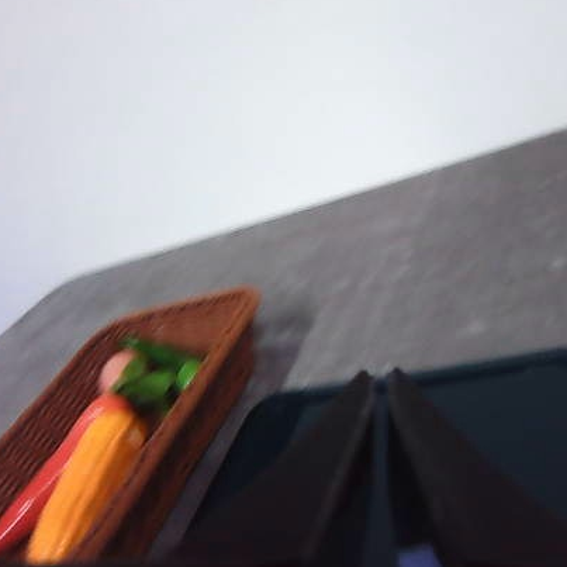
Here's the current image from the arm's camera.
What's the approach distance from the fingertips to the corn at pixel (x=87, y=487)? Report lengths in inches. The forward offset of the corn at pixel (x=87, y=487) from the gripper's fingertips along the gripper's axis is 9.2 inches.
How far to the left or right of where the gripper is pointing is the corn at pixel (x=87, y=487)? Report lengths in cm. Compared with the fingertips, the corn at pixel (x=87, y=487) sits off to the side by 19.4 centimetres left.
